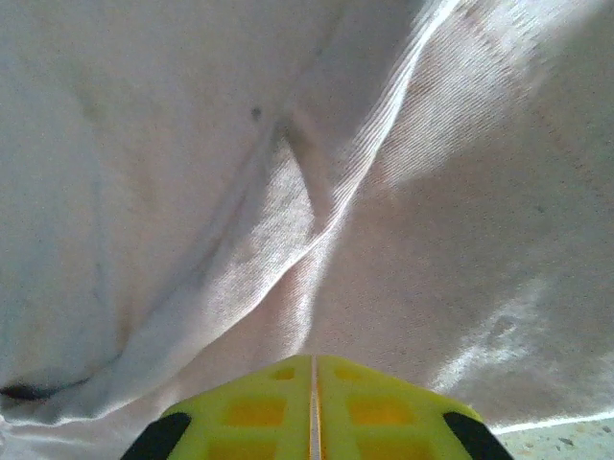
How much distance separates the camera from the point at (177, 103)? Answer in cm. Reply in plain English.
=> The z-distance from the camera to the point at (177, 103) is 12.5 cm.
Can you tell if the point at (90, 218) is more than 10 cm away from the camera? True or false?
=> true
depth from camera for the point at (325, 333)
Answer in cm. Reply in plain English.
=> Relative to the camera, the point at (325, 333) sits at a depth of 14.4 cm.
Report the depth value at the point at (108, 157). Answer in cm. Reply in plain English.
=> From where the picture was taken, the point at (108, 157) is about 14.6 cm away.
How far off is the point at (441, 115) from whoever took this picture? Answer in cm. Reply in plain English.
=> In camera coordinates, the point at (441, 115) has a depth of 9.8 cm.
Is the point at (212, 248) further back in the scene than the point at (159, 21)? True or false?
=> true
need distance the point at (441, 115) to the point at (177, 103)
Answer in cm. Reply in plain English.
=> A string stretched from the point at (441, 115) to the point at (177, 103) would measure 8.4 cm.
